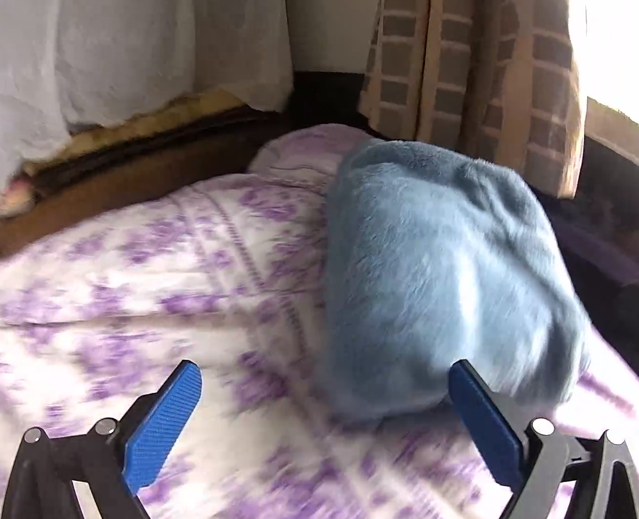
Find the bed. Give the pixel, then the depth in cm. (99,301), 19.1 cm
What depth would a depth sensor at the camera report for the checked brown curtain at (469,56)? Around 25.1 cm.
